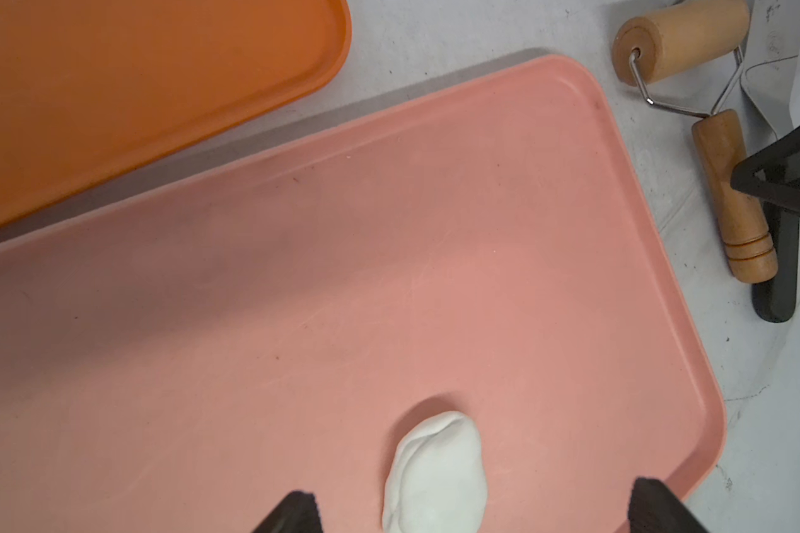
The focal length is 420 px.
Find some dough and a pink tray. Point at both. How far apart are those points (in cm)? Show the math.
Dough: pixel (436, 490), depth ≈ 20.4 cm
Pink tray: pixel (91, 390), depth ≈ 16.8 cm
Gap across the image ≈ 14.7 cm
Depth gap = 20.4 − 16.8 = 3.6 cm
Straight-line distance = √(gap across the image² + depth gap²) = √(14.7² + 3.6²) = 15.1 cm
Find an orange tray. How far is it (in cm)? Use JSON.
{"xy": [113, 20], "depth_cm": 17.9}
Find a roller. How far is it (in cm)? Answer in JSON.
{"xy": [688, 33], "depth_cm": 26.5}
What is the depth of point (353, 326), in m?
0.209
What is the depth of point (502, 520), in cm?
23.4
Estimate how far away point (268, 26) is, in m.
0.203
